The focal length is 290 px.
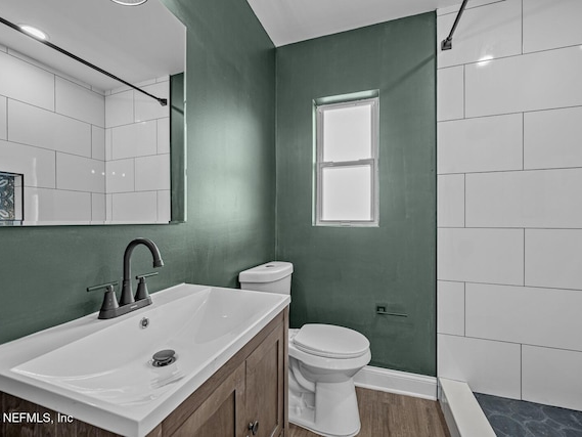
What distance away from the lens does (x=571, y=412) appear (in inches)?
63.6

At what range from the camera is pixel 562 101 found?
1.66 m

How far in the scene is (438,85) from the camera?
6.14ft

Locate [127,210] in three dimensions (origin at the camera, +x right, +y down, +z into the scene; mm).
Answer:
(-580, -29, 1021)

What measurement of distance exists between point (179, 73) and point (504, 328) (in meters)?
2.25

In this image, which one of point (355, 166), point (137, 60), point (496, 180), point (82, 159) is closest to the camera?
point (82, 159)

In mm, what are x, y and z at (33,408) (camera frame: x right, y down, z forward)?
(-483, 357, 539)

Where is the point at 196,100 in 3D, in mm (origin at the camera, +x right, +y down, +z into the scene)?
(-444, -554, 1361)

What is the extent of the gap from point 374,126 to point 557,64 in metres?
1.04

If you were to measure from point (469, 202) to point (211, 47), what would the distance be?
1.75 m

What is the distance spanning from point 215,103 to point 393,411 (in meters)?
2.04

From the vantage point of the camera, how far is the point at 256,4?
6.03ft

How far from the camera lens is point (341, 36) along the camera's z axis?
2.08 metres

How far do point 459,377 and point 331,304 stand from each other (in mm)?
891

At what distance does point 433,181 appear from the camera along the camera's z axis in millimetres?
1881

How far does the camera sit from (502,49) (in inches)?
69.5

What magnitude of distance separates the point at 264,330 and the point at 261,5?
1.94m

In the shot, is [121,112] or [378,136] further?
[378,136]

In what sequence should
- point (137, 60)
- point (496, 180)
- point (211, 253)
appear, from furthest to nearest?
point (496, 180) → point (211, 253) → point (137, 60)

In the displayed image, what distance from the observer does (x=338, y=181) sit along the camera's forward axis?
7.23 feet

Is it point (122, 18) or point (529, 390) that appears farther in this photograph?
point (529, 390)

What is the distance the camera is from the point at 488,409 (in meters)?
1.63
